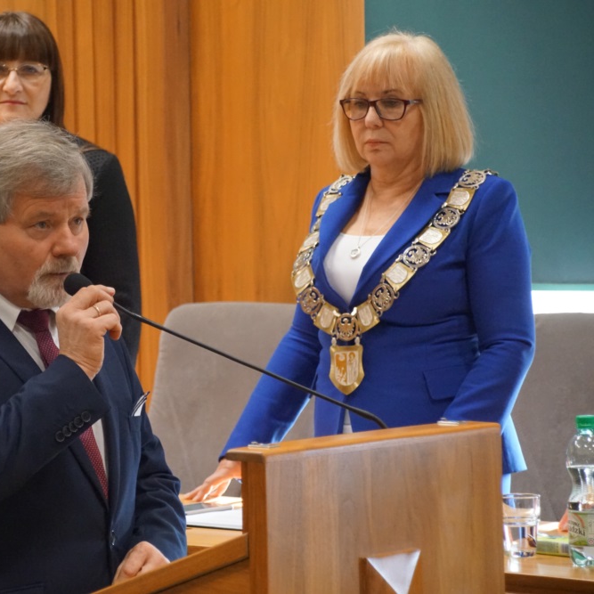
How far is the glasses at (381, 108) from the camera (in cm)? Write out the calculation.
Endpoints: (338, 102), (420, 102)
Physical size ~ 14.7 cm
Size in the image = 420 - 338 = 82 px
Focal length ~ 3340 px
Depth = focal length * physical size / size in the image = 3340 * 14.7 / 82 = 598.8 cm
